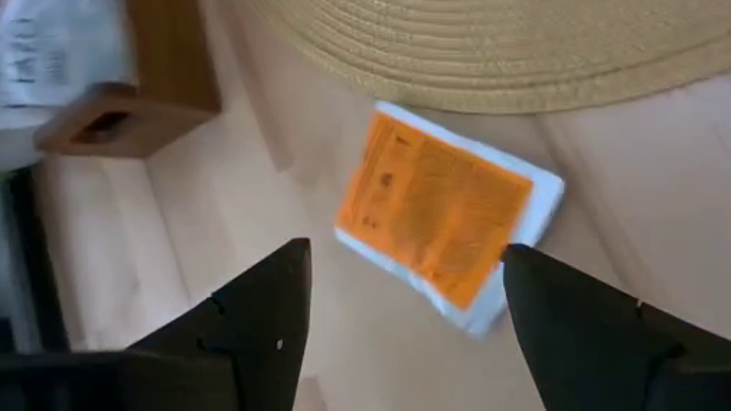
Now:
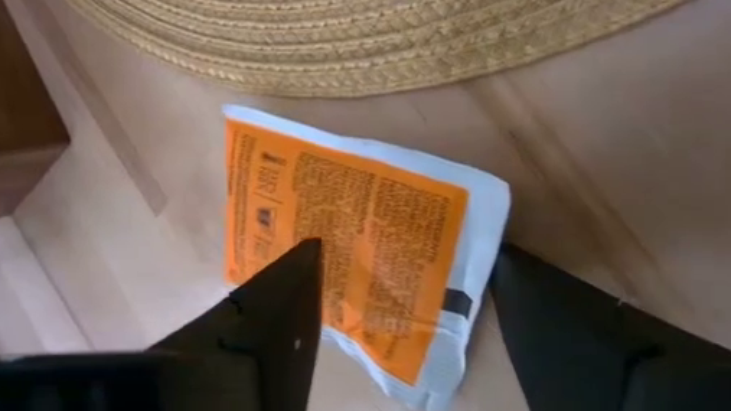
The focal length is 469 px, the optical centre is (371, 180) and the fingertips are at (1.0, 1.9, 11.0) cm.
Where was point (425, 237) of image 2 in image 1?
[499, 208]
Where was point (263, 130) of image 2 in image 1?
[401, 122]
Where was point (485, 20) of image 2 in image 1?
[549, 81]
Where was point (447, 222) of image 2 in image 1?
[516, 201]
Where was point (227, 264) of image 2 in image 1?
[342, 210]
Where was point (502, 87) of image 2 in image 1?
[552, 121]
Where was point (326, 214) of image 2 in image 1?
[433, 184]
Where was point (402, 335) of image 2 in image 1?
[465, 275]
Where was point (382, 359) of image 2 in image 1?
[445, 292]
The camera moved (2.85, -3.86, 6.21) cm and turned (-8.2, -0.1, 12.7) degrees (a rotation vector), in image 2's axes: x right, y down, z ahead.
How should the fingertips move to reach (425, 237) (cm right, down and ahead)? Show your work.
Match in image 1: (499, 208)
Lens distortion: small
Corrected for the turn = (499, 208) rotated by (8.2, 0.1, -12.7) degrees = (496, 112)
Parallax in y = 112 - 237 = -125 px
Pixels from centre = 112 - 180 = -68 px
Depth = (focal length × move down - pixels from centre × move ahead) / parallax = (469 × (-3.86) - (-68) × 6.21) / (-125) = (-1810.34 - (-422.28)) / (-125) = -1388.06 / (-125) = 11.1 cm
Right of the camera = (x - centre x) × depth / focal length = (425 - 371) × 11.1 / 469 = 1.3 cm
Down from the camera = (y - centre y) × depth / focal length = (237 - 180) × 11.1 / 469 = 1.3 cm
From the fingertips = (right, down, depth) - fingertips = (1.3, 1.3, 11.1) - (1.0, 1.9, 11.0) = (0.3, -0.6, 0.1) cm
Between the fingers? yes
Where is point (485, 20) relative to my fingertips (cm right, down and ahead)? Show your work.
Match in image 1: (549, 81)
Lens distortion: small
Corrected for the turn = (549, 81) rotated by (8.2, 0.1, -12.7) degrees = (523, -31)
Parallax in y = -31 - 20 = -51 px
Pixels from centre = -31 - 180 = -211 px
Depth = (focal length × move down - pixels from centre × move ahead) / parallax = (469 × (-3.86) - (-211) × 6.21) / (-51) = (-1810.34 - (-1310.31)) / (-51) = -500.03 / (-51) = 9.8 cm
Right of the camera = (x - centre x) × depth / focal length = (485 - 371) × 9.8 / 469 = 2.4 cm
Down from the camera = (y - centre y) × depth / focal length = (20 - 180) × 9.8 / 469 = -3.3 cm
From the fingertips = (right, down, depth) - fingertips = (2.4, -3.3, 9.8) - (1.0, 1.9, 11.0) = (1.4, -5.2, -1.2) cm
Between the fingers? no
